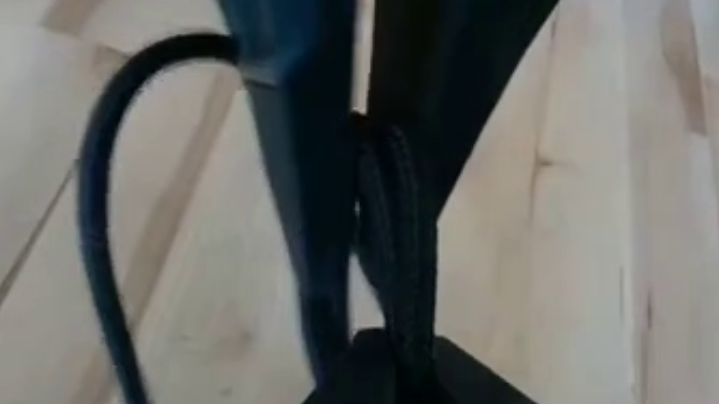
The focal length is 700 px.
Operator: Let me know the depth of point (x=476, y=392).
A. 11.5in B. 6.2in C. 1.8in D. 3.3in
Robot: D
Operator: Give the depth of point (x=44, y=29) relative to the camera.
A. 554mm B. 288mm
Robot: B
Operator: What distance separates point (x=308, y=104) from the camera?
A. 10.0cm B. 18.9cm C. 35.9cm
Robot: A
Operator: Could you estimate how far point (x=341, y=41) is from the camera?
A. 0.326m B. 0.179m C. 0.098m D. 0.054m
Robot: C
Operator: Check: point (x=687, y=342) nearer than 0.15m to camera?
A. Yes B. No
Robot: B
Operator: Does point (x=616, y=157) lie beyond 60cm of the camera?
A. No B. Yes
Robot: A
